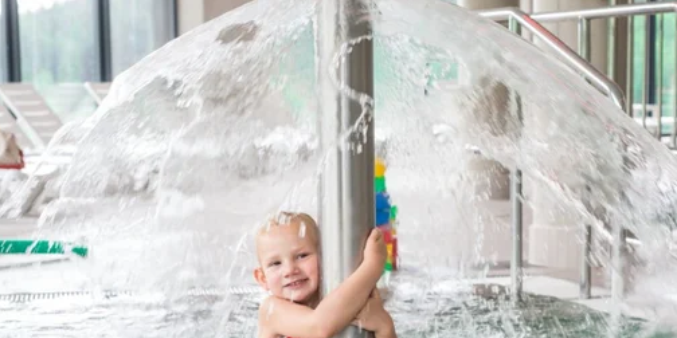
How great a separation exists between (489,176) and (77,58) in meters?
7.88

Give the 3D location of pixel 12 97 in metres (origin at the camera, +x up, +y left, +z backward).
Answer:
(0.82, 3.73, -12.82)

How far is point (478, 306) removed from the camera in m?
5.04

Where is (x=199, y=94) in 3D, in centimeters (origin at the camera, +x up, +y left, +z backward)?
(18, 34, -277)

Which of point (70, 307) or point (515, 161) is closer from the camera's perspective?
point (515, 161)

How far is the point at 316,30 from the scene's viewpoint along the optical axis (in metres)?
1.95

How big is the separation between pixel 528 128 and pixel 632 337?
4.78ft

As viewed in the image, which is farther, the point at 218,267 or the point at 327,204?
the point at 218,267

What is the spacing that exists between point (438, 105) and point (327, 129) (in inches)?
45.2

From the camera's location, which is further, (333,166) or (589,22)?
(589,22)

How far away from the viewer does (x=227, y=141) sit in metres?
6.97

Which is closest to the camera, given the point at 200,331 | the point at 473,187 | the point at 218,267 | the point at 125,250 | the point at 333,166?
the point at 333,166

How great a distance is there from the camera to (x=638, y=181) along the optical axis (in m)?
4.60

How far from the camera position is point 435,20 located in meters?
2.21

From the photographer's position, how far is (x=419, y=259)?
663 centimetres

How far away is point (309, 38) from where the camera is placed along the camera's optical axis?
274 cm

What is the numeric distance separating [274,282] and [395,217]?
4158 millimetres

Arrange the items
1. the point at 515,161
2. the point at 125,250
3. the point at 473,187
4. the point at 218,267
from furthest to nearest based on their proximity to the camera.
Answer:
the point at 473,187, the point at 125,250, the point at 218,267, the point at 515,161

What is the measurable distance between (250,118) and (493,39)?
217 cm

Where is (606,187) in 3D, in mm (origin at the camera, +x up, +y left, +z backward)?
(-75, -1114, -4687)

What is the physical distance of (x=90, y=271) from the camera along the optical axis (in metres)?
6.55

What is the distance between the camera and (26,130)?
40.4 ft

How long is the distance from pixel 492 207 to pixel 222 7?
6.42m
